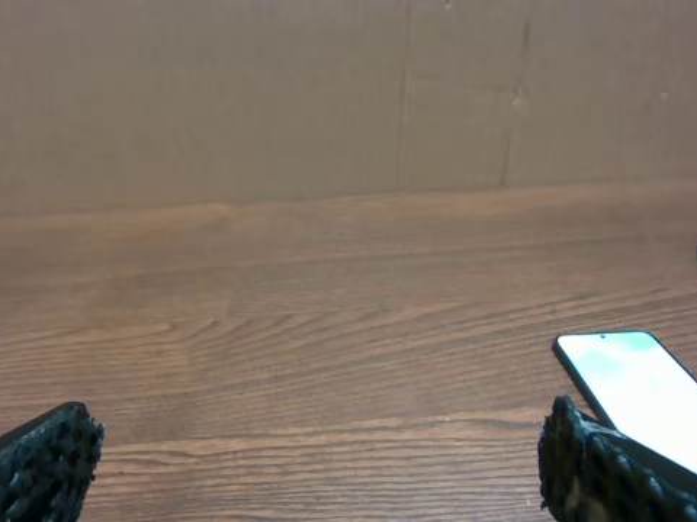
Q: Distance from camera: which is greater, the spot at column 145, row 57 or the spot at column 694, row 103?
A: The spot at column 694, row 103.
Q: Say whether the spot at column 116, row 416 is located less than 15 cm from the camera that shot this. (yes/no)
A: No.
Q: the depth at the spot at column 638, row 110?
A: Approx. 62.6 cm.
Q: How much farther away does the spot at column 217, row 166 sit than the spot at column 243, row 408?
A: Approx. 27.3 cm.
